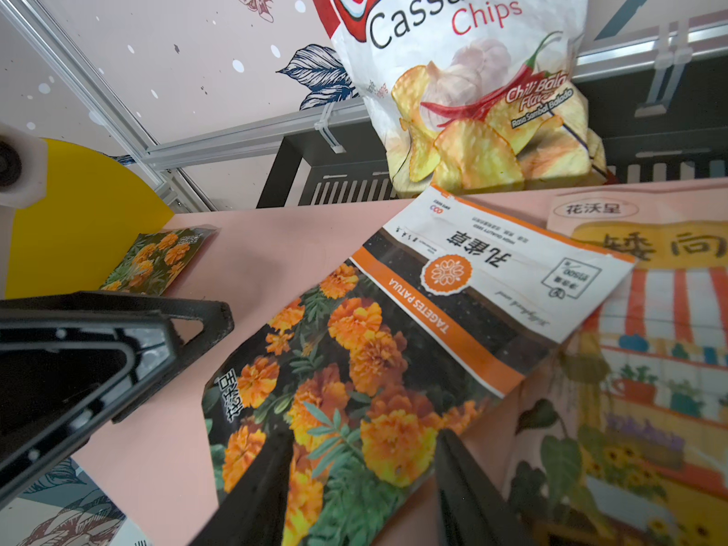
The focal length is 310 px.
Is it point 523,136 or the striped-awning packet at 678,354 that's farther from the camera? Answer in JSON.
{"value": "point 523,136"}

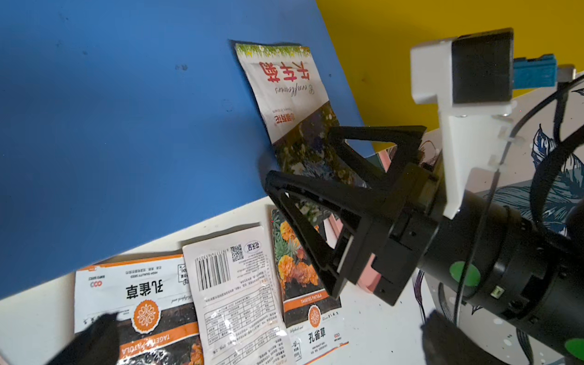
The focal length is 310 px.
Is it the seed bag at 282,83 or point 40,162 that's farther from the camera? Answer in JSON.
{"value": "seed bag at 282,83"}

